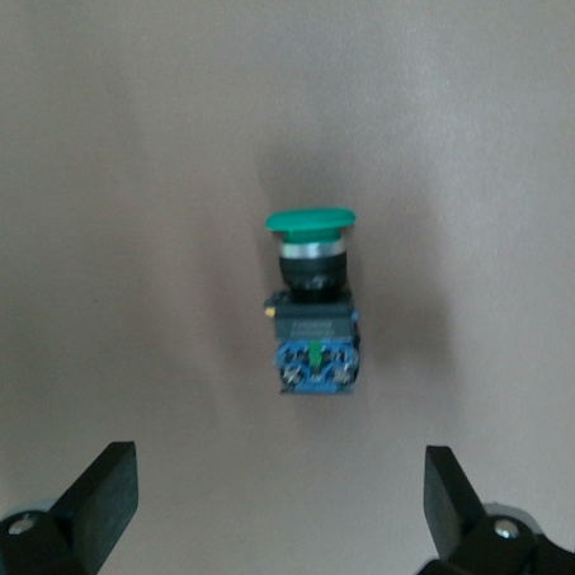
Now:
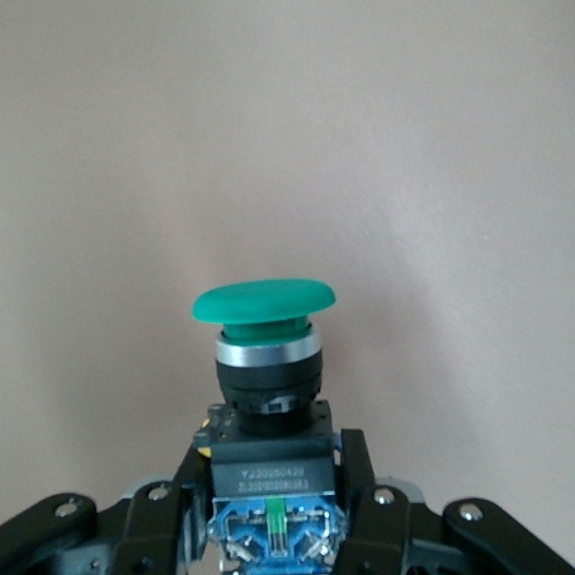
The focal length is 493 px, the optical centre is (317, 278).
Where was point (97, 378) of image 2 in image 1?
[23, 90]
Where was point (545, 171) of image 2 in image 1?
out of view
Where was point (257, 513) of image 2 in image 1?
moved
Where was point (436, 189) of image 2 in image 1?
out of view
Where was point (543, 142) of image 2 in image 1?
out of view
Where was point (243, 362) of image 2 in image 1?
moved
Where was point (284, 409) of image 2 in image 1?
moved
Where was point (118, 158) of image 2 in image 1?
out of view
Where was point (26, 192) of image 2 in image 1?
out of view
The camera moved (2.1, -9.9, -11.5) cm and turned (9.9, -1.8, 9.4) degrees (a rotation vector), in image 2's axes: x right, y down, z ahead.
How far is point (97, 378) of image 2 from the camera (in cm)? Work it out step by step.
Match in image 1: (23, 90)
Lens distortion: small
Without the rotation = (23, 90) rotated by (-9.9, 1.8, -9.4) degrees = (36, 230)
Disparity in y = 230 - 378 = -148 px
Pixels from centre = 230 - 278 = -48 px
Depth = (focal length · move down - pixels from centre · move ahead) / disparity = (493 · (-9.9) - (-48) · (-11.5)) / (-148) = (-4880.7 - 552) / (-148) = -5432.7 / (-148) = 36.7 cm
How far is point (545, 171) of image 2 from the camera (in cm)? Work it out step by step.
Match in image 1: out of view, so can't triangulate
Estimated depth ≈ 31.8 cm
